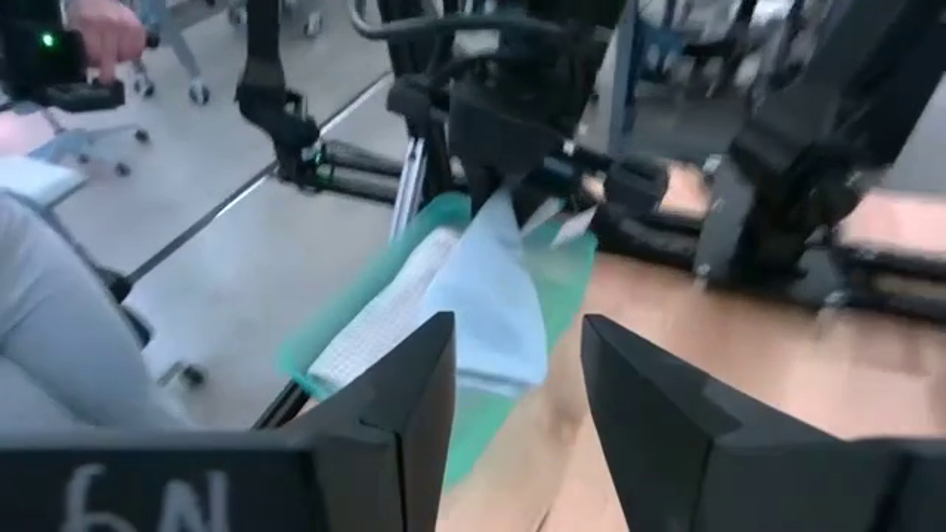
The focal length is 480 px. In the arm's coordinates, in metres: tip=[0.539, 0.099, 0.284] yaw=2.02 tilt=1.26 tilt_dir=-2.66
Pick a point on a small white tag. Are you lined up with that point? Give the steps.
Small white tag: pixel (572, 229)
Where the gripper would land if lowered vertically: below the image
Gap right in the image: about 0.058 m
Gap up in the image: about 0.260 m
Image right, in the arm's axes = (cos(yaw), sin(yaw)) = (cos(2.02), sin(2.02)) = (-0.434, 0.901)
Image up, in the arm's axes = (-sin(yaw), cos(yaw)) = (-0.901, -0.434)
Move = gap right * image right + gap up * image up = 0.058 * (-0.434, 0.901) + 0.260 * (-0.901, -0.434) = (-0.259, -0.061) m
Goal = tip + move = (0.539, 0.099) + (-0.259, -0.061) = (0.280, 0.038) m
Length of the move = sqrt((-0.259)^2 + (-0.061)^2) = 0.266 m
Lined up (within 0.02 m)? 0.266 >= 0.02, so no
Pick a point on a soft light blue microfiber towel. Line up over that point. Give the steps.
Soft light blue microfiber towel: pixel (481, 287)
Where the gripper would land if lowered vertically: below the image
Gap right in the image: about -0.017 m
Gap up in the image: about 0.157 m
Image right, in the arm's axes = (cos(yaw), sin(yaw)) = (cos(2.02), sin(2.02)) = (-0.434, 0.901)
Image up, in the arm's axes = (-sin(yaw), cos(yaw)) = (-0.901, -0.434)
Move = gap right * image right + gap up * image up = -0.017 * (-0.434, 0.901) + 0.157 * (-0.901, -0.434) = (-0.134, -0.083) m
Goal = tip + move = (0.539, 0.099) + (-0.134, -0.083) = (0.405, 0.016) m
Length of the move = sqrt((-0.134)^2 + (-0.083)^2) = 0.158 m
Lined up already (within 0.02 m)? 0.158 >= 0.02, so no
